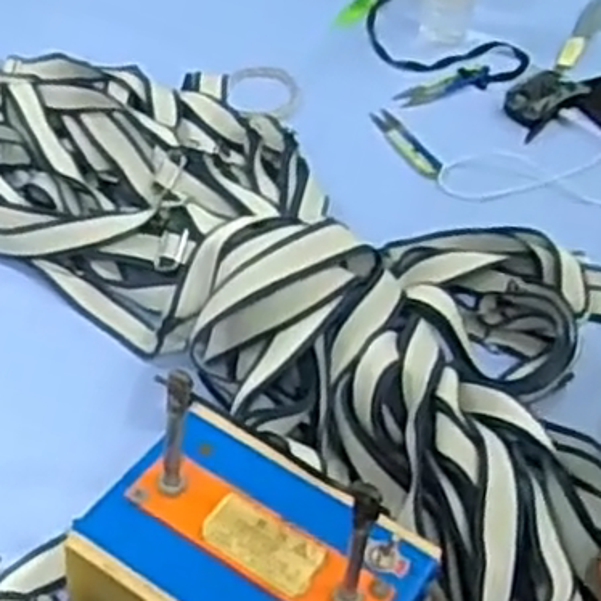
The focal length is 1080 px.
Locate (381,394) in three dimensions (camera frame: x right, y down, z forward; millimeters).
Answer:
(54, 63, 725)

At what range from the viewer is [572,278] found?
93.3cm

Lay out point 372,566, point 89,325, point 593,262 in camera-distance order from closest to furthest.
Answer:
point 372,566 < point 89,325 < point 593,262

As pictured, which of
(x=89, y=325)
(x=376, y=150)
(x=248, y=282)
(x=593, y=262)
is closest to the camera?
(x=248, y=282)

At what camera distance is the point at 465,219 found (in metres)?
1.00

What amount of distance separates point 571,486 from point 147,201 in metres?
0.41

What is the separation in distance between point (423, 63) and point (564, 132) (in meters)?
0.18

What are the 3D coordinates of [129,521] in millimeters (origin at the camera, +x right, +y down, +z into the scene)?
(-98, 127, 613)

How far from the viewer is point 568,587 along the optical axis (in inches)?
25.71

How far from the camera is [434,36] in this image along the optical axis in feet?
4.18

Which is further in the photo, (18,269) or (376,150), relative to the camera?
(376,150)

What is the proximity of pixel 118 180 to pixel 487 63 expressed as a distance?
485 millimetres

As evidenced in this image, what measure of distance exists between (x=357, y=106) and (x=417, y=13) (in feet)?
0.72

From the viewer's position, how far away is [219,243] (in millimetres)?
824

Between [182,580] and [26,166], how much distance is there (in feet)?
1.73

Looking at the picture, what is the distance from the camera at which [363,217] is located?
1.00m

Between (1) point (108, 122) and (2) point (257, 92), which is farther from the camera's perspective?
(2) point (257, 92)

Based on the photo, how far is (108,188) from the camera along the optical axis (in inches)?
38.37

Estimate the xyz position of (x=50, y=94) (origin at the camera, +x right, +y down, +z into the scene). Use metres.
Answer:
(-0.239, -0.198, 1.018)

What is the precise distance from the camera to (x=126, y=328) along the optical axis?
861 mm

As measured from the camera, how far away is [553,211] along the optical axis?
1.03 metres

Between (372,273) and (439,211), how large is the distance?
0.26 meters

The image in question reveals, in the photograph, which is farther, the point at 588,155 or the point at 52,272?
the point at 588,155
